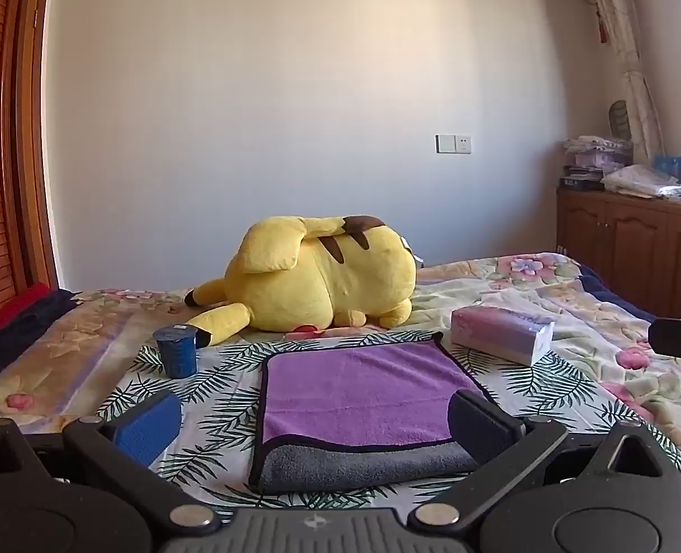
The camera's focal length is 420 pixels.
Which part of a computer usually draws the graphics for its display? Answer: The graphics processor (GPU)
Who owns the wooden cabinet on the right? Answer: I can't tell from the photo who owns the cabinet.
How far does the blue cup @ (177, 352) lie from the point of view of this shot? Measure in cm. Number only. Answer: 56.6
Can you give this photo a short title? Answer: Plush toy lying on a bed
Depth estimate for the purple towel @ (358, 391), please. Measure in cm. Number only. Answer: 53.3
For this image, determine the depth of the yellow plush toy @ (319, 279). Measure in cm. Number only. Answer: 81.3
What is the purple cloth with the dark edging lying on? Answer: It is lying on a white cloth with a green leaf pattern.
